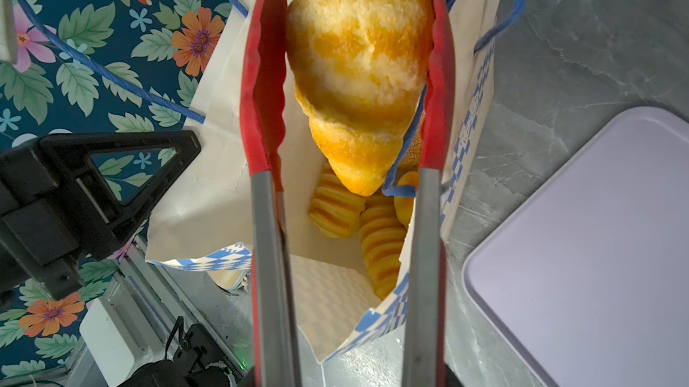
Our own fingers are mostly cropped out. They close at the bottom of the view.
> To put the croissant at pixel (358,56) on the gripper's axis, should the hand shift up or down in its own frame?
up
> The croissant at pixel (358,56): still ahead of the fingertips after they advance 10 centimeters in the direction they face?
no
